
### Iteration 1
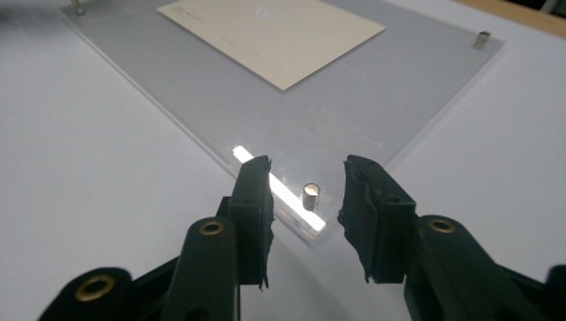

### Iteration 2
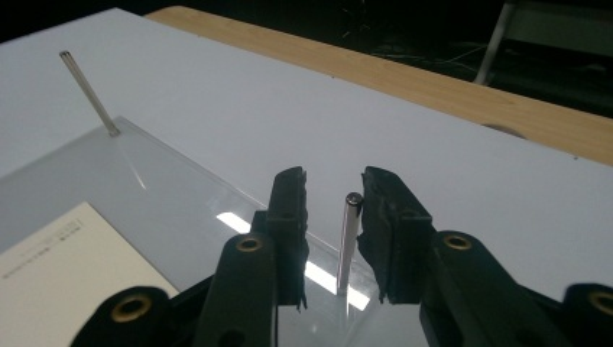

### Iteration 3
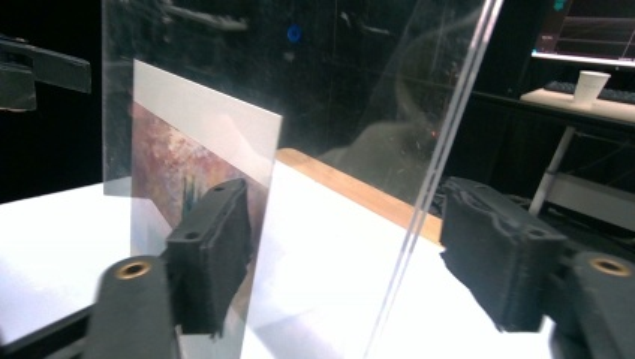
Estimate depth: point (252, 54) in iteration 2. About 34.5 cm from the camera.
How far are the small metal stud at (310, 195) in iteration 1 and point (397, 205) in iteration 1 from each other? They're about 7.9 cm apart.
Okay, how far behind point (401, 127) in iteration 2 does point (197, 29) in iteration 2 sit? 20.9 cm more distance.
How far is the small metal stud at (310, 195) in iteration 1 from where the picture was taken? That's 14.8 cm.
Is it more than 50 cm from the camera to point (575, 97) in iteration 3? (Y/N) Y
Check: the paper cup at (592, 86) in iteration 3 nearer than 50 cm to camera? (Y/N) N
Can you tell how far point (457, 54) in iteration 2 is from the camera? It's about 167.6 cm away.
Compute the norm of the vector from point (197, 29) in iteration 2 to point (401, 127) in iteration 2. They're about 35.7 cm apart.
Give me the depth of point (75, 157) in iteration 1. Approximately 17.2 cm.
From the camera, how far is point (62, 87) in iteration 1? Estimated at 21.3 cm.
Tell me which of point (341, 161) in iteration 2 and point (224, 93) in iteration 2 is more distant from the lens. Point (224, 93) in iteration 2 is the more distant one.
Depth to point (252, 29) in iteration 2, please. Roughly 44.4 cm.
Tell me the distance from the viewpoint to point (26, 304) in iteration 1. 12.2 cm or so.
